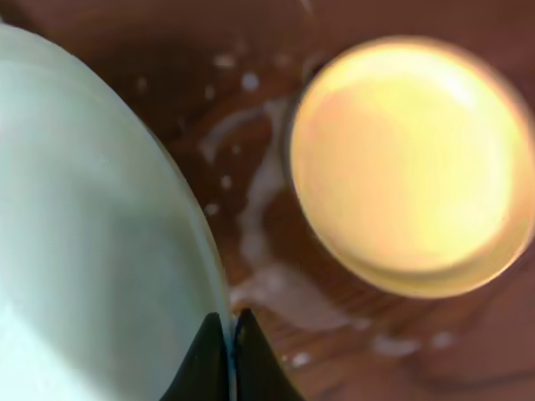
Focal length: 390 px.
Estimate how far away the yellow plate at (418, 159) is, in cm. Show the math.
Real size: about 19.2 cm
Edges: (322, 71), (513, 261)
Size in the image = sqrt((513 - 322)^2 + (261 - 71)^2) = 269 px
Depth = focal length * real size / size in the image = 390 * 19.2 / 269 = 27.8 cm
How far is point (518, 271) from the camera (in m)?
0.279
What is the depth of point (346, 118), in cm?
28.5
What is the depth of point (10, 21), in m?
0.287
